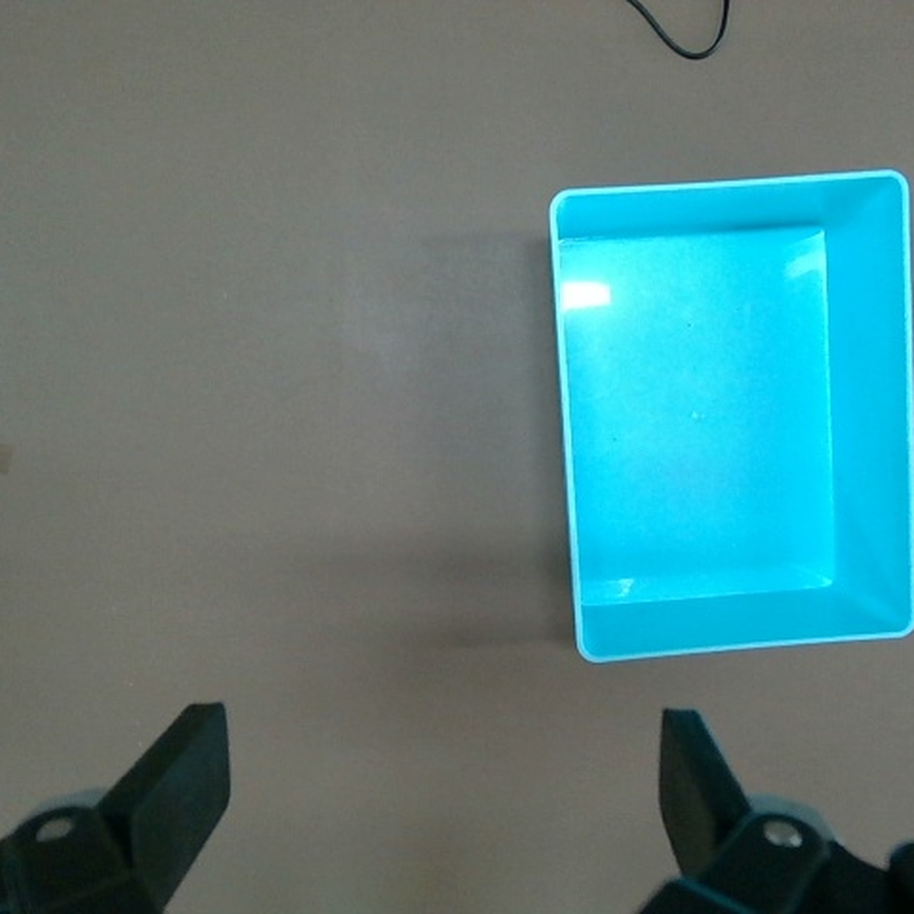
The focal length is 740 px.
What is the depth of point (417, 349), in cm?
58.9
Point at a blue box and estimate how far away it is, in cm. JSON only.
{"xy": [734, 313], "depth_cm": 59.3}
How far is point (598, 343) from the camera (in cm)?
59.3
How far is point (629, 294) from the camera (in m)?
0.590
